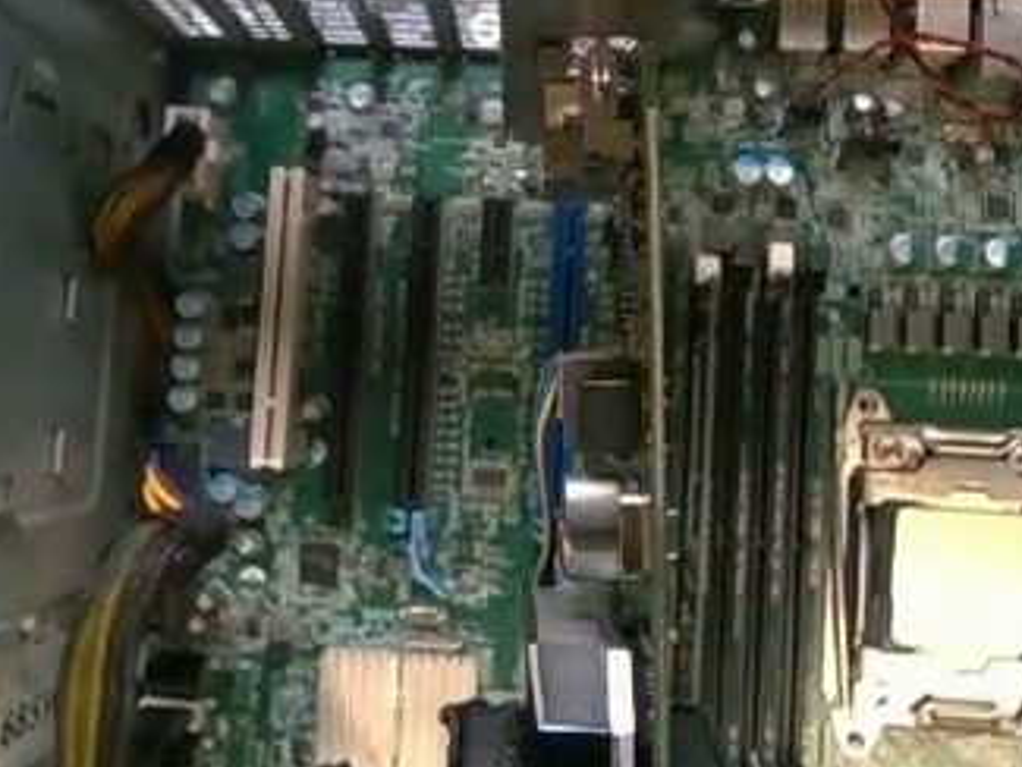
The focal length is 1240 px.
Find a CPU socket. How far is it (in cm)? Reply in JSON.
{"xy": [966, 579], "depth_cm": 34.1}
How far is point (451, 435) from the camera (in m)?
0.360
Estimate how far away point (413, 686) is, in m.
0.348
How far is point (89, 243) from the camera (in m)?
0.319
